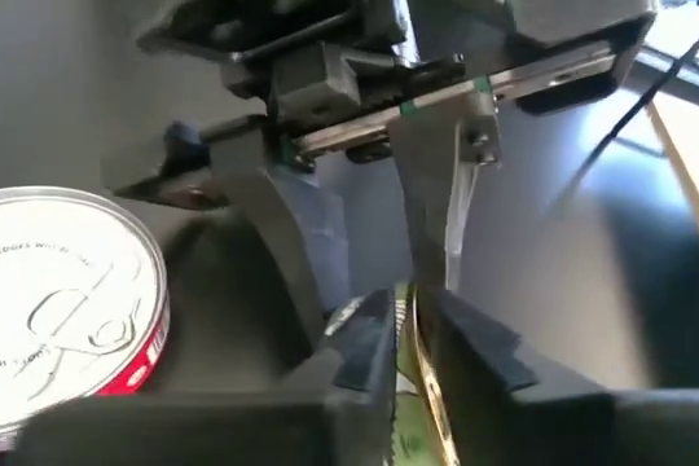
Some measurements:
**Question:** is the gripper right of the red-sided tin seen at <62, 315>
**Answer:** yes

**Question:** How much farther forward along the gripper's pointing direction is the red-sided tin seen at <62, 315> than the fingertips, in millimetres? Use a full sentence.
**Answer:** Depth-wise, along the approach, the red-sided tin seen at <62, 315> lies in front of the fingers by 23 millimetres.

